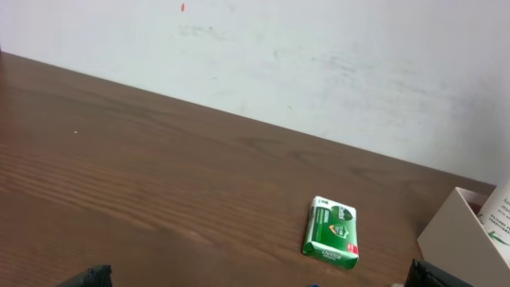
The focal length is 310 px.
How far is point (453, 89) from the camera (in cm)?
54.4
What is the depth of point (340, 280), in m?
0.32
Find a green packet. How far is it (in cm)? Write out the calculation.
Position in the image: (330, 242)
Endpoints: (308, 224), (356, 240)
Span in pixels = sqrt((356 - 308)**2 + (240 - 224)**2) = 51 px
Actual span ~ 5.6 cm
Distance = focal length * actual span / span in pixels = 310 * 5.6 / 51 = 34.0 cm
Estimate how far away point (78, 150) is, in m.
0.40
